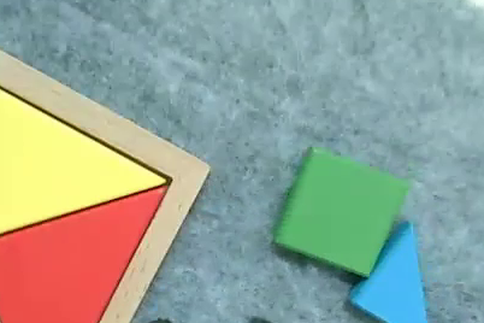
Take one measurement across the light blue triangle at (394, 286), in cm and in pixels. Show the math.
Physical size ≈ 2.4 cm
Opposite edges: (351, 293), (422, 283)
Size in pixels = sqrt((422 - 351)^2 + (293 - 283)^2) = 72 px
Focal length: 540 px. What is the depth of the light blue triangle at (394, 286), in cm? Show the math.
Depth = focal length * physical size / size in pixels = 540 * 2.4 / 72 = 18.0 cm
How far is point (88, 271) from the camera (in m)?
0.182
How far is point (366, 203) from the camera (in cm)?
17.9
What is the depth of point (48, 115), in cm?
17.5
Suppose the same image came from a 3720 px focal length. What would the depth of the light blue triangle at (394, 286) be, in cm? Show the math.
Depth = focal length * physical size / size in pixels = 3720 * 2.4 / 72 = 124.0 cm
